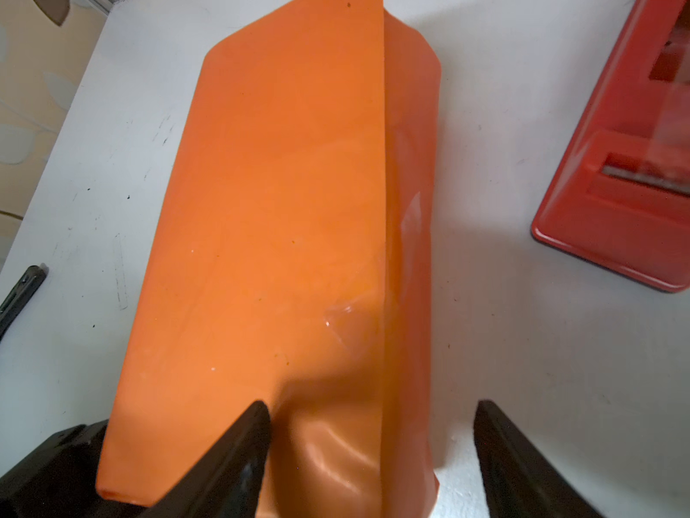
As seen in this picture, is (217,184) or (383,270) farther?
(217,184)

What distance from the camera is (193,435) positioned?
0.114 meters

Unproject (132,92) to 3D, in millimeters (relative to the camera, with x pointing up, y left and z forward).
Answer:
(212, 285, 419)

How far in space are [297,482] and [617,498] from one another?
12.3cm

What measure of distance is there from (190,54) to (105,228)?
0.217m

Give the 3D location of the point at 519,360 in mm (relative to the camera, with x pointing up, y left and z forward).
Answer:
(-45, -83, 130)

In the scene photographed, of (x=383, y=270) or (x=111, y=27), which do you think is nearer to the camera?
(x=383, y=270)

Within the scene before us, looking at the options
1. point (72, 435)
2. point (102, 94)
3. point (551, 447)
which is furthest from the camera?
point (102, 94)

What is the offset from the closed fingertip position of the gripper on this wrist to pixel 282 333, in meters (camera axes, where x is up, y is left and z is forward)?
(0.024, 0.030, 0.008)

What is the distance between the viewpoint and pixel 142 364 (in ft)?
0.456

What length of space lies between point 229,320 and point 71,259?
38.8 cm

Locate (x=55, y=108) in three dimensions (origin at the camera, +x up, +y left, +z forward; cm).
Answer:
(25.1, 50.9, 56.3)

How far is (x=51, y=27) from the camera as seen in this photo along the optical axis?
54.7 cm

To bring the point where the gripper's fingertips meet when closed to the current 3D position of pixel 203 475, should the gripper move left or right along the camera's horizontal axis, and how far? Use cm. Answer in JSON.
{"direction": "left", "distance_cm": 4.0}

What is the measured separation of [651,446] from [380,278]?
12.5 cm

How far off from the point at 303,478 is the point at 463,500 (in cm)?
8.9

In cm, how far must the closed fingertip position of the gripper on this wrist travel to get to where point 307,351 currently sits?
2.9

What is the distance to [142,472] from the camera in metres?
0.124

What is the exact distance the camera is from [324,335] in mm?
96

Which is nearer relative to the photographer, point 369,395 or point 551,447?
point 369,395

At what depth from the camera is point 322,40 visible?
12.8 centimetres

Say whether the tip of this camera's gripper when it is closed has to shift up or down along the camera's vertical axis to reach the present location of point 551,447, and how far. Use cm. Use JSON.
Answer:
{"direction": "down", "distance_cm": 2.8}

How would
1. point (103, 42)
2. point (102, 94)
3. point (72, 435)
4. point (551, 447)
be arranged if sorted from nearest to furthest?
point (551, 447) → point (72, 435) → point (102, 94) → point (103, 42)

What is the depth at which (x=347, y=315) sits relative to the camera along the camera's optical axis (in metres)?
0.093

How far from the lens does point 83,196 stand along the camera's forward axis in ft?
1.344

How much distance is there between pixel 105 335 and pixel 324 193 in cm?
31.6

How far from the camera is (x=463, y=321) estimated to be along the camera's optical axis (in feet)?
0.479
